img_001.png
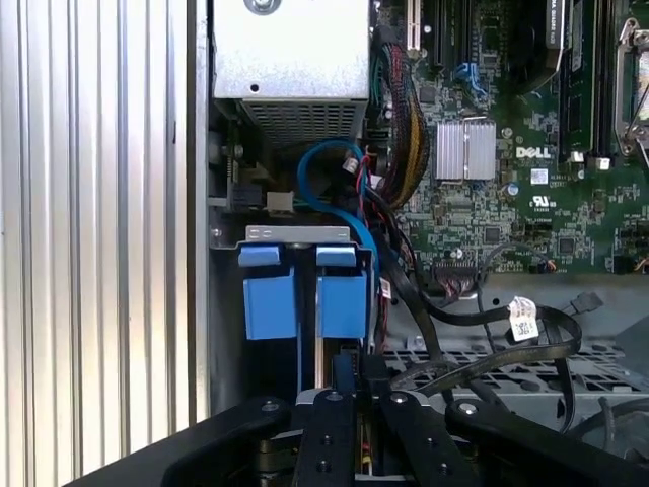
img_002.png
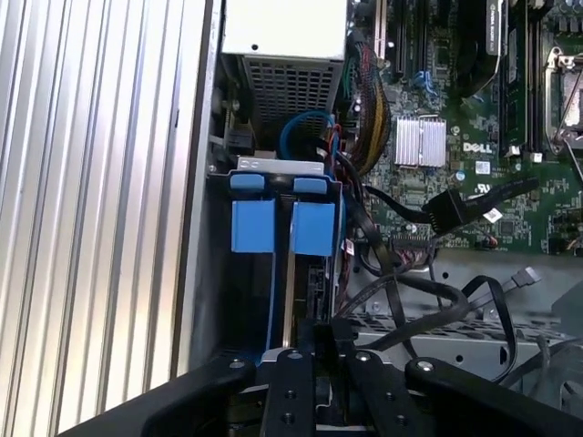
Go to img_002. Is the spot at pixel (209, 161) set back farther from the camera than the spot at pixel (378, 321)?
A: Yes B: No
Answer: B
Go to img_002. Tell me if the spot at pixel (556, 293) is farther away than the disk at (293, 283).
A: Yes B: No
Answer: A
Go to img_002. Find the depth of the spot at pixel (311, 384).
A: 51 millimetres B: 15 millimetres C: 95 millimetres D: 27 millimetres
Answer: C
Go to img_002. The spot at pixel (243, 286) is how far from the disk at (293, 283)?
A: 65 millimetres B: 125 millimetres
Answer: B
